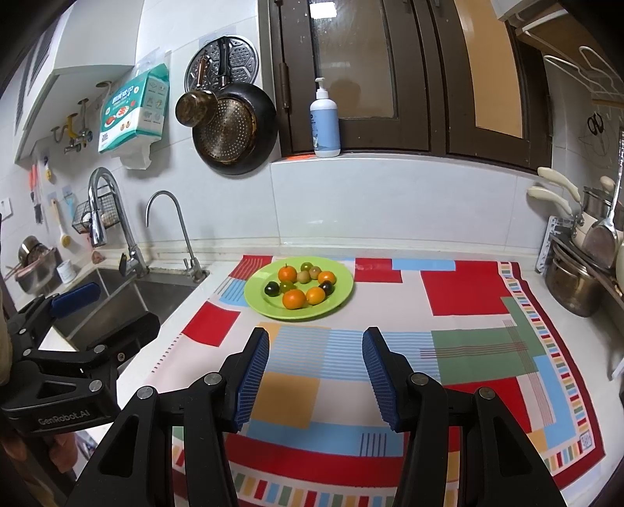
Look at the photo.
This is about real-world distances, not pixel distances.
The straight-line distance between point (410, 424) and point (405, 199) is 20 in.
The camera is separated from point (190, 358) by 13 in.
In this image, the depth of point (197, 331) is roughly 15 in.
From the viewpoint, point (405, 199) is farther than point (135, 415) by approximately 17 in.
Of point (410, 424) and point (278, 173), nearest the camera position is point (410, 424).
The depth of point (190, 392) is 3 in.
